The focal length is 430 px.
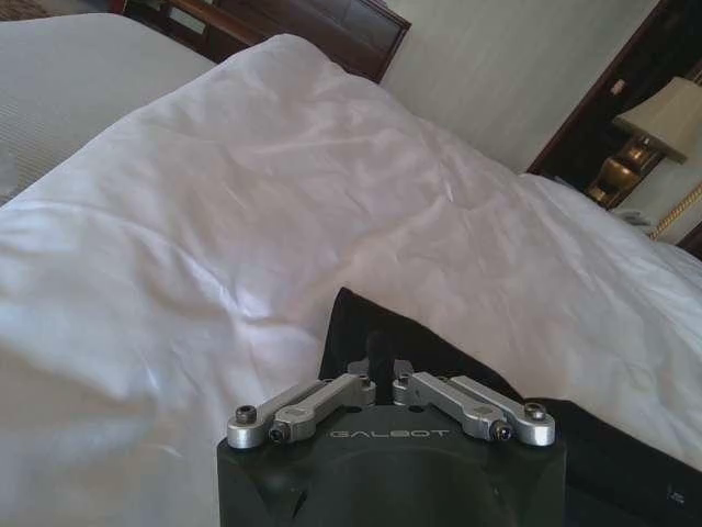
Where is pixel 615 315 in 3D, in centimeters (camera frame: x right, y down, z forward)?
(48.8, 8.7, 79.9)

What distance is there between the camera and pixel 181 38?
299.1 centimetres

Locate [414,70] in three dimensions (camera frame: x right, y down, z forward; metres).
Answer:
(0.466, -1.523, 3.317)

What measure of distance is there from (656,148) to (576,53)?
135.3cm

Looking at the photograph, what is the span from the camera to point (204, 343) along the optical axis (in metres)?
0.262

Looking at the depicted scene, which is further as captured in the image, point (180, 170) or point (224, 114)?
point (224, 114)

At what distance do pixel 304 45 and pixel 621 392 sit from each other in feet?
4.163

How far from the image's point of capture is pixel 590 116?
3381mm

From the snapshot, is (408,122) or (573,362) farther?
(408,122)

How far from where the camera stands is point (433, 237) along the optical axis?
0.608m

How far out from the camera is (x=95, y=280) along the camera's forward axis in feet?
0.749

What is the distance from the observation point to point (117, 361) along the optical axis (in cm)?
21.2

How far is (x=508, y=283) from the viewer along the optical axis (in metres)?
0.621

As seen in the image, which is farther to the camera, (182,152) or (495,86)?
(495,86)

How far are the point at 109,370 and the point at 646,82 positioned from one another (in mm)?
4021

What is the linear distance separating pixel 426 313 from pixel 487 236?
378mm

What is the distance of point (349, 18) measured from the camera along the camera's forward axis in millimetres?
2718

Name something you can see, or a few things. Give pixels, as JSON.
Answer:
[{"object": "black fabric", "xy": [614, 440]}]
